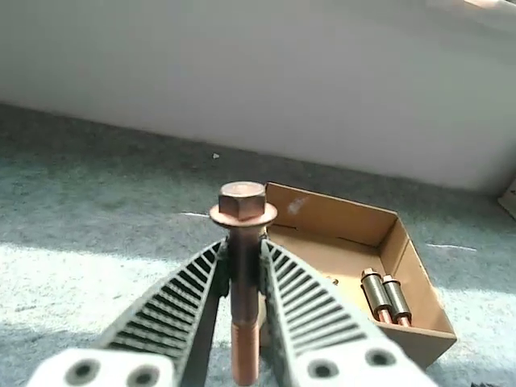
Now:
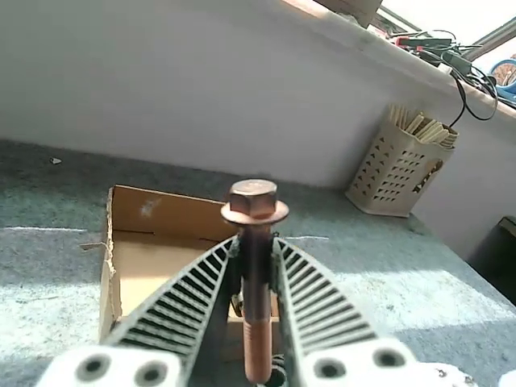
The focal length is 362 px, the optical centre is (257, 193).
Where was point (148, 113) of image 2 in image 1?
[295, 114]
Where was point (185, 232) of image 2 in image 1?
[324, 230]
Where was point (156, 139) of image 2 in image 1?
[300, 138]
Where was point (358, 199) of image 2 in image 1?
[514, 208]
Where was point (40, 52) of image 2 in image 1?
[212, 63]
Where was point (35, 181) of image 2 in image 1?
[202, 174]
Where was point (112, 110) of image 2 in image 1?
[264, 112]
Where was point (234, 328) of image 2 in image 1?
hidden
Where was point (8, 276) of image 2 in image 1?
[184, 253]
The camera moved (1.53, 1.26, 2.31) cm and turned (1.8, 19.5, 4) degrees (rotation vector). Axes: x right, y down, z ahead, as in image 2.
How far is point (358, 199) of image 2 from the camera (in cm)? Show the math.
Same point in image 1: (514, 208)
Lens distortion: small
With the camera's turn undone = (514, 208) rotated by (-1.8, -19.5, -4) degrees = (361, 205)
Disparity in y = 205 - 199 = 6 px, too small to triangulate
Estimated depth: about 67.8 cm
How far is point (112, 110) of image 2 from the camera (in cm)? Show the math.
Same point in image 1: (264, 112)
Lens distortion: small
With the camera's turn undone = (264, 112) rotated by (-1.8, -19.5, -4) degrees = (131, 124)
Disparity in x = 131 - 112 = 19 px
Pixels from centre = 131 - 257 = -126 px
Depth = (focal length * move right - pixels from centre * move ahead) / disparity = (362 * 1.53 - (-126) * 2.31) / 19 = (553.86 - (-291.06)) / 19 = 844.92 / 19 = 44.5 cm
